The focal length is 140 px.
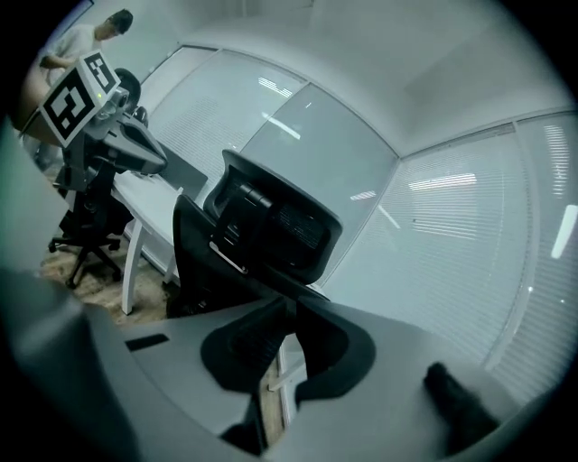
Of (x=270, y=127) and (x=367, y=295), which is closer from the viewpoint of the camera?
(x=367, y=295)

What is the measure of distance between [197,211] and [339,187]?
1.15 meters

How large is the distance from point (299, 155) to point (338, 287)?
1.16m

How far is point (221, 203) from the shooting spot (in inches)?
11.81

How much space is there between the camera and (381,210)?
1122mm

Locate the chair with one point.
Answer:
(272, 226)

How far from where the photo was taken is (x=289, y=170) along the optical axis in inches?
42.53

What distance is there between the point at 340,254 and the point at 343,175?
2.422 ft

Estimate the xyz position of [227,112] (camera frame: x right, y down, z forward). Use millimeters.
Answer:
(-591, -1084, 955)

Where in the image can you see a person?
[90,37]

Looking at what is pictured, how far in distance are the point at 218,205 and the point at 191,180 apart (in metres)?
1.01

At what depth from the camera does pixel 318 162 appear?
1109mm

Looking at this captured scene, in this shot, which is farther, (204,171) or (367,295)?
(204,171)

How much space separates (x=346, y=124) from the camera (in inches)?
43.74

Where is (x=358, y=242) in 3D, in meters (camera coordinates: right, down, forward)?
(0.615, 0.113, 1.165)

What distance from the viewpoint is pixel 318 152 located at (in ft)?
3.61

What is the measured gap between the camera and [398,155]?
121.2cm

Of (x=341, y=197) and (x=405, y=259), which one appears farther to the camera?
(x=341, y=197)

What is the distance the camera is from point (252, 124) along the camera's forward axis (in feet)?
3.28
